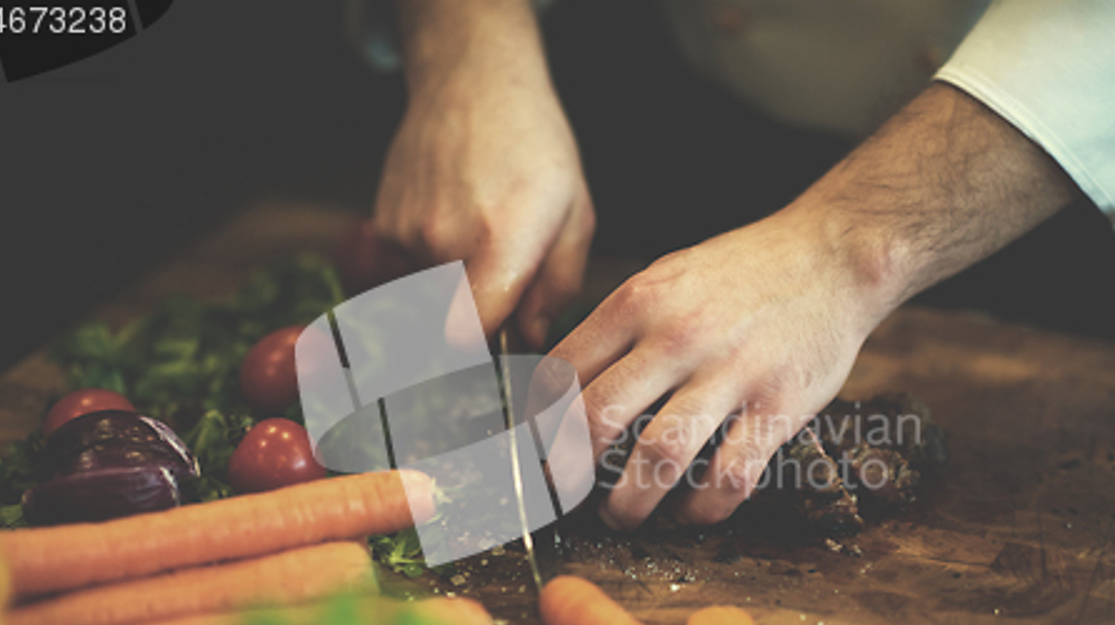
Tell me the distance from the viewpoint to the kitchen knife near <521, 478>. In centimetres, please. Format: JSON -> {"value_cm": 55.8}
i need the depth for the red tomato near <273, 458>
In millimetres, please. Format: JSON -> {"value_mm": 579}
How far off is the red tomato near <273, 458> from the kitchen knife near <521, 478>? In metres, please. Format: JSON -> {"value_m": 0.111}
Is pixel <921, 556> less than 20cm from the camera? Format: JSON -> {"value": false}
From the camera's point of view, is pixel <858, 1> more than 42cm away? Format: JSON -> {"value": true}
